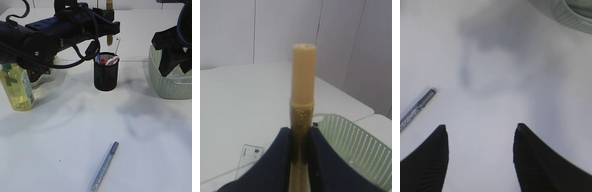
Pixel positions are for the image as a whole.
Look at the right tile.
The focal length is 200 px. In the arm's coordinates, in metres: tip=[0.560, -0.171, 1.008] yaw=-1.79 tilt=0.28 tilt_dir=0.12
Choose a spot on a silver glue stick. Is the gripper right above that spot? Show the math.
Silver glue stick: at (409, 116)
Spot straight below the gripper: (489, 83)
Error right in the picture ≈ -0.136 m
Error up in the picture ≈ -0.056 m
Picture right, in the arm's axes = (cos(yaw), sin(yaw)) = (cos(-1.79), sin(-1.79)) = (-0.217, -0.976)
Picture up, in the arm's axes = (-sin(yaw), cos(yaw)) = (0.976, -0.217)
Move = error right × picture right + error up × picture up = -0.136 × (-0.217, -0.976) + (-0.056) × (0.976, -0.217) = (-0.025, 0.145) m
Target = tip + move = (0.560, -0.171) + (-0.025, 0.145) = (0.535, -0.026) m
Distance to move = √((-0.025)² + 0.145²) = 0.147 m
Lined up (within 0.02 m)? 0.147 ≥ 0.02, so no
